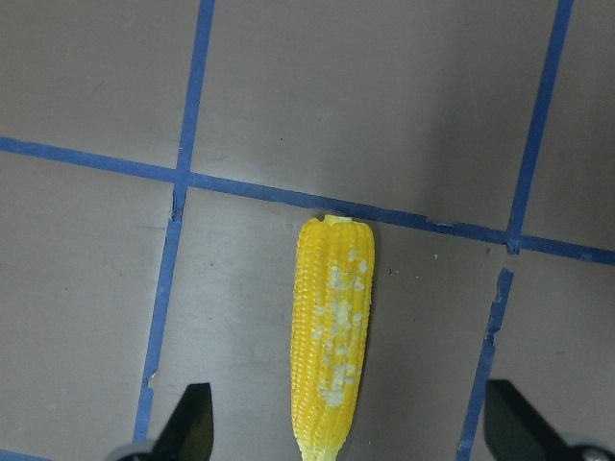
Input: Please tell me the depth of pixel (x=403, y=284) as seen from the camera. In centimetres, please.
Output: 32.0 cm
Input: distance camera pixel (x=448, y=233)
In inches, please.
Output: 12.4 in
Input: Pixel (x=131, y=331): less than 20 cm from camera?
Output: no
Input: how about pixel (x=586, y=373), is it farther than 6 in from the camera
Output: yes
